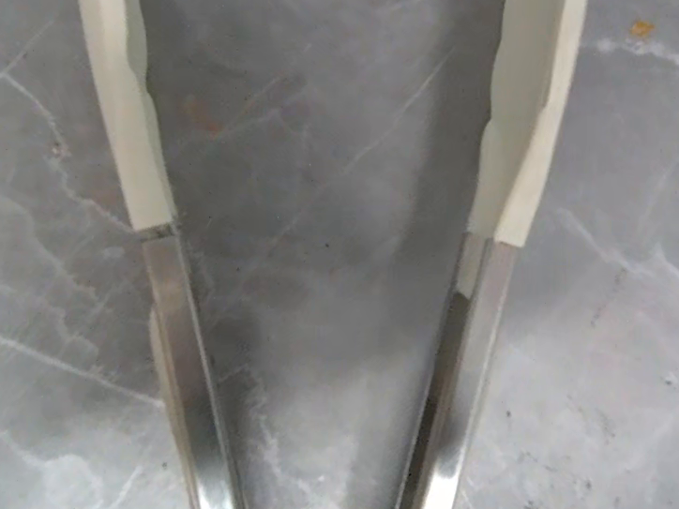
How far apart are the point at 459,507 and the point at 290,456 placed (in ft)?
0.14

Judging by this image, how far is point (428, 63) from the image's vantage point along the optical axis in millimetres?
142

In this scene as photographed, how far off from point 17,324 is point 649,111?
15.0cm

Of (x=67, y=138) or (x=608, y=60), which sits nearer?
(x=67, y=138)

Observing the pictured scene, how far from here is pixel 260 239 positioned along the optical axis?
0.14 metres

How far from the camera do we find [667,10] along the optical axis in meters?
0.15

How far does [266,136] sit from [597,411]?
0.10m

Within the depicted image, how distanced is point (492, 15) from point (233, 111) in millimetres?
63

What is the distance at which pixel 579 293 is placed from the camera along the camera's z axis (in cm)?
15.4

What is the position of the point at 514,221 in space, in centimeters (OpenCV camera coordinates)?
(3.4, -0.6, 12.2)

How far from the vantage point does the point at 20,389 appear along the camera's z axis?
130 millimetres

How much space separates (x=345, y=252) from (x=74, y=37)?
0.07m

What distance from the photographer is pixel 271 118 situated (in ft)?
0.45

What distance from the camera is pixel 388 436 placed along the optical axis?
147 millimetres

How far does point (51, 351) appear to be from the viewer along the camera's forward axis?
13.1 cm

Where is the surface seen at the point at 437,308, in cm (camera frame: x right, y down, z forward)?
(2.3, 1.2, 14.7)

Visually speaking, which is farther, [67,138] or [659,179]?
[659,179]

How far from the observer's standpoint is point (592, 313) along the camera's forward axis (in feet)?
0.51

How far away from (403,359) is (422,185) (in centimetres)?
3.8

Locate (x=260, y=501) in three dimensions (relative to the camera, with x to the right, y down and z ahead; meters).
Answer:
(-0.017, 0.051, 0.142)
